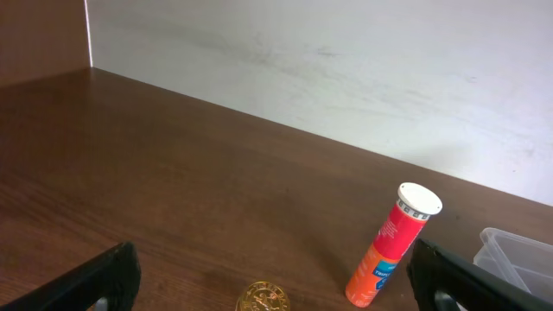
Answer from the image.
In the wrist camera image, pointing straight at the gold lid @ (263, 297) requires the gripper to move down.
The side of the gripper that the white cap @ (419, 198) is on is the right.
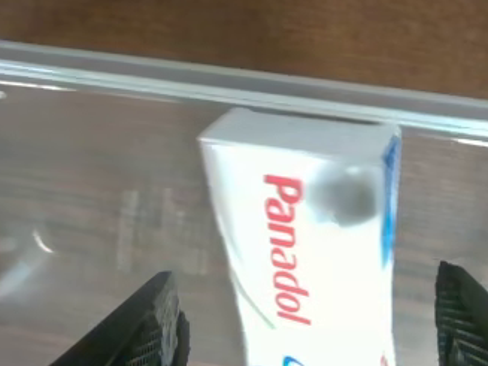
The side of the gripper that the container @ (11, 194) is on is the left.
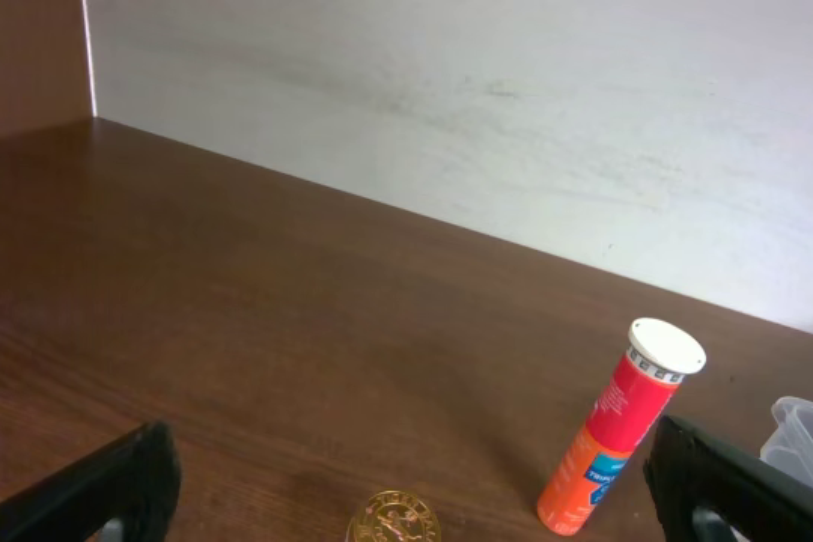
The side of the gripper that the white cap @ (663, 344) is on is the right.
